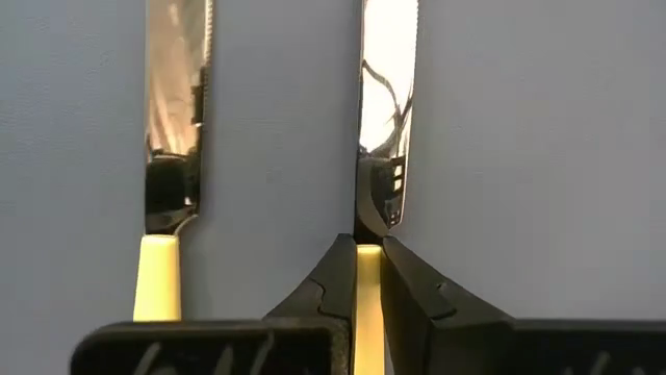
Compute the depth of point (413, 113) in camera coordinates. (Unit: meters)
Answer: 0.11 m.
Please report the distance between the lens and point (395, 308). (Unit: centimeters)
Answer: 8 cm.
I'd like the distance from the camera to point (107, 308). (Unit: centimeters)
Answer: 12 cm.
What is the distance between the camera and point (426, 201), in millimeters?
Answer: 119 mm.
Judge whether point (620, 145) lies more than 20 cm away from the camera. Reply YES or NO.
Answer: NO.
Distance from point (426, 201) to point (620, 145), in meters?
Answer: 0.07 m.
